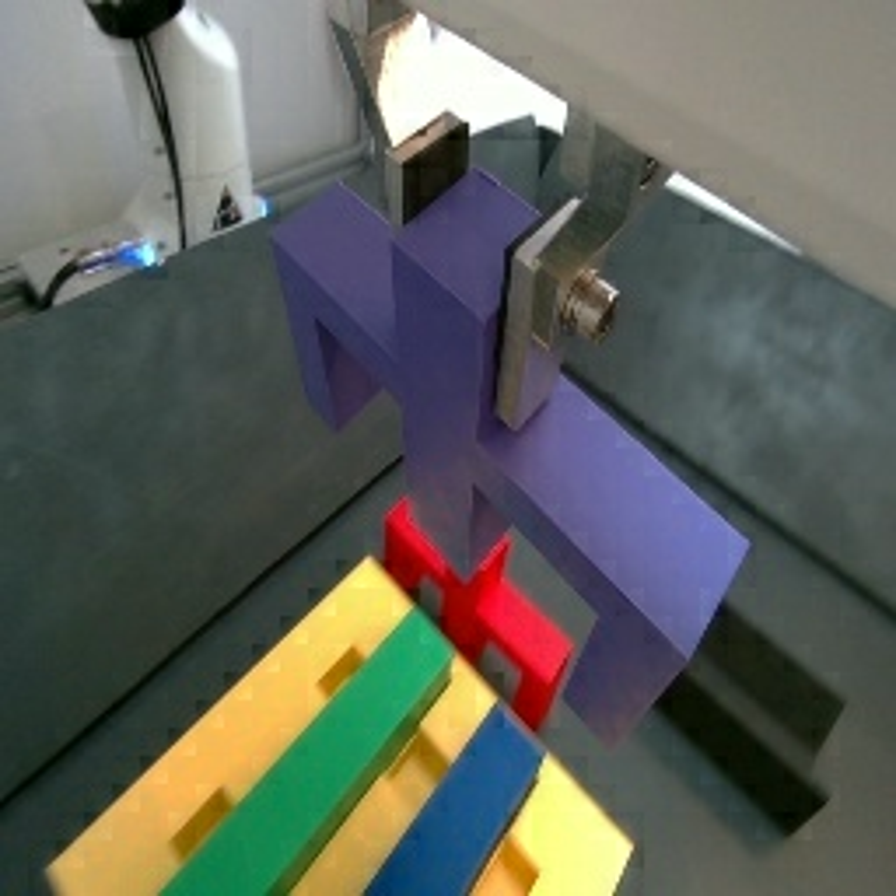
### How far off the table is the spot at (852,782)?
Approx. 0 mm.

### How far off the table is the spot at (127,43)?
Approx. 225 mm.

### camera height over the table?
Approx. 391 mm.

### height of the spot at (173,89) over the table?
Approx. 196 mm.

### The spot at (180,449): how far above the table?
Approx. 82 mm.

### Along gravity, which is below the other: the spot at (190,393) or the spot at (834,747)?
The spot at (834,747).

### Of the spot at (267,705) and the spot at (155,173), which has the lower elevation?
The spot at (267,705).

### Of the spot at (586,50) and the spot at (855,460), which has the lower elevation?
The spot at (855,460).

